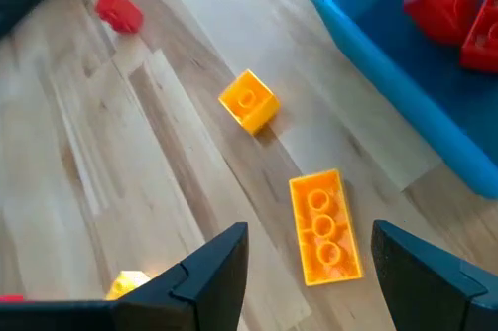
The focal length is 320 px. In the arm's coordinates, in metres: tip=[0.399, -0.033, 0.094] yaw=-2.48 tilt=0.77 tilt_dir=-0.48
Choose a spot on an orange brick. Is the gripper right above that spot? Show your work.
Orange brick: pixel (325, 239)
Going straight down, the gripper lands at: (356, 256)
Gap right in the image ≈ -0.018 m
Gap up in the image ≈ 0.010 m
Image right, in the arm's axes = (cos(yaw), sin(yaw)) = (cos(-2.48), sin(-2.48)) = (-0.789, -0.614)
Image up, in the arm's axes = (-sin(yaw), cos(yaw)) = (0.614, -0.789)
Move = gap right × image right + gap up × image up = -0.018 × (-0.789, -0.614) + 0.010 × (0.614, -0.789) = (0.020, 0.003) m
New position = tip + move = (0.399, -0.033) + (0.020, 0.003) = (0.419, -0.030) m
Length of the move = √(0.020² + 0.003²) = 0.02022 m
Lined up (within 0.02 m)? 0.02022 ≥ 0.02, so no
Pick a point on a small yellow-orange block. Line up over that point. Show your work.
Small yellow-orange block: pixel (248, 101)
Going straight down, the gripper lands at: (356, 256)
Gap right in the image ≈ -0.071 m
Gap up in the image ≈ 0.115 m
Image right, in the arm's axes = (cos(yaw), sin(yaw)) = (cos(-2.48), sin(-2.48)) = (-0.789, -0.614)
Image up, in the arm's axes = (-sin(yaw), cos(yaw)) = (0.614, -0.789)
Move = gap right × image right + gap up × image up = -0.071 × (-0.789, -0.614) + 0.115 × (0.614, -0.789) = (0.127, -0.047) m
New position = tip + move = (0.399, -0.033) + (0.127, -0.047) = (0.526, -0.080) m
Length of the move = √(0.127² + (-0.047)²) = 0.135 m
Lined up before the move (within 0.02 m)? 0.135 ≥ 0.02, so no
